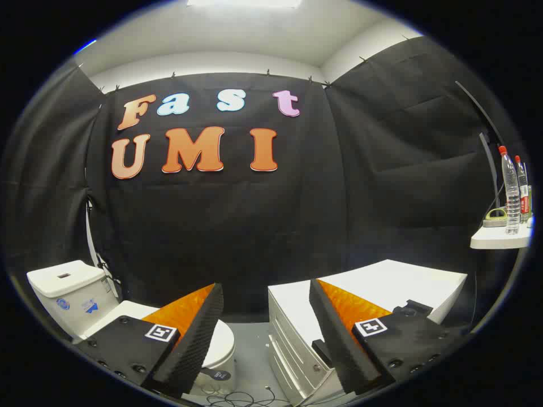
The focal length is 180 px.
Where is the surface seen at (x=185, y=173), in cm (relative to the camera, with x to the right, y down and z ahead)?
(-58.7, -24.0, 113.3)

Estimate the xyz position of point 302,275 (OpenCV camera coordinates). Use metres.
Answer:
(0.237, 0.621, 1.263)

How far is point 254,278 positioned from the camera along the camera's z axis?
47.86 inches

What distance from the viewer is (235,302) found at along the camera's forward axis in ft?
3.940

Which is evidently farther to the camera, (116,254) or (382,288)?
(116,254)

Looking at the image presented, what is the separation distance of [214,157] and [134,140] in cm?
73.9

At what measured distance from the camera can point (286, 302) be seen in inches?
19.44

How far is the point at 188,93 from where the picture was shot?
1.112 meters

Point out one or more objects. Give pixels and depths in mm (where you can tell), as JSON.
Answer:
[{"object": "white toilet", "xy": [73, 294]}, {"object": "white drawer cabinet", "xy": [406, 288], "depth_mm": 416}, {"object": "small white shelf", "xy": [499, 238]}]

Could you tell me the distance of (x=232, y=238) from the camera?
3.898 ft

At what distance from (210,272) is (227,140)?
3.543ft

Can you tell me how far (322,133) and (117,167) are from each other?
166.1 centimetres

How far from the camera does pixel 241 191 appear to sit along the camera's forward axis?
3.917 ft

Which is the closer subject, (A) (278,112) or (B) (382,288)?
(B) (382,288)

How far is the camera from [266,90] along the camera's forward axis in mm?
1222

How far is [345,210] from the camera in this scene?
1304mm

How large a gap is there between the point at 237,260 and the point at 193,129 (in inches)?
44.56
